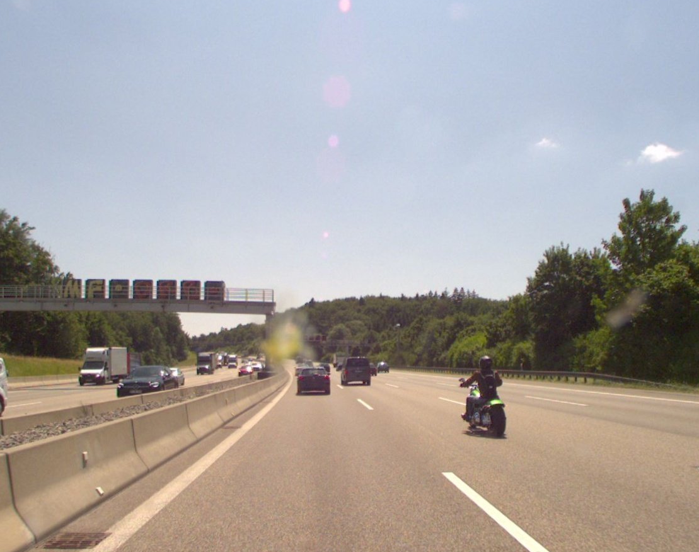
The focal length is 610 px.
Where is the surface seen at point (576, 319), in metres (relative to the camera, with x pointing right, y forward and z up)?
(21.24, 59.14, -4.30)

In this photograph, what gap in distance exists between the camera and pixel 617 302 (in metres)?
47.2

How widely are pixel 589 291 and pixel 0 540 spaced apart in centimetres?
5880

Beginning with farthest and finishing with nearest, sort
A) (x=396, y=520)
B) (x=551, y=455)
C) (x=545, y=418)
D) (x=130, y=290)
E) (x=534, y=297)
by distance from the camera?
(x=534, y=297) > (x=130, y=290) > (x=545, y=418) > (x=551, y=455) > (x=396, y=520)

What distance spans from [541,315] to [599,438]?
50.3 meters

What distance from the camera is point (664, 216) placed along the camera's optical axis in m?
49.0

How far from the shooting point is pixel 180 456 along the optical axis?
9906mm

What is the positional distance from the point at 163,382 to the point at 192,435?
16.1 metres

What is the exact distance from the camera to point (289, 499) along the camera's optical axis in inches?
261

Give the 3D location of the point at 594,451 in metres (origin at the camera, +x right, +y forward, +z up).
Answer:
(4.00, 10.00, -2.86)

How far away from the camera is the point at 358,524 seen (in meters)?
5.49

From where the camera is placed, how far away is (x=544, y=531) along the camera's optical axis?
5271mm

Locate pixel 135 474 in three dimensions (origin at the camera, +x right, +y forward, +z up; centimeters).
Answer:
(-287, 776, -261)

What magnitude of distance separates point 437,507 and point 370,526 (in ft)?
2.92

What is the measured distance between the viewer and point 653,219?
48881 millimetres

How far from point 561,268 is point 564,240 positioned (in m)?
3.51

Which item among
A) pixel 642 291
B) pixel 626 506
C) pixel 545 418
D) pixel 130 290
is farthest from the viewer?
pixel 130 290

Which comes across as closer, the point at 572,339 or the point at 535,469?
the point at 535,469

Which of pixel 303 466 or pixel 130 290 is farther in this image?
pixel 130 290

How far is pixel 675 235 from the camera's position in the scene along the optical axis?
153ft

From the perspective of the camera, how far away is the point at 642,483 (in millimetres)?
7399

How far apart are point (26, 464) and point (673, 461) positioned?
28.1 ft

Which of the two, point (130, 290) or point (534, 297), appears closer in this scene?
point (130, 290)
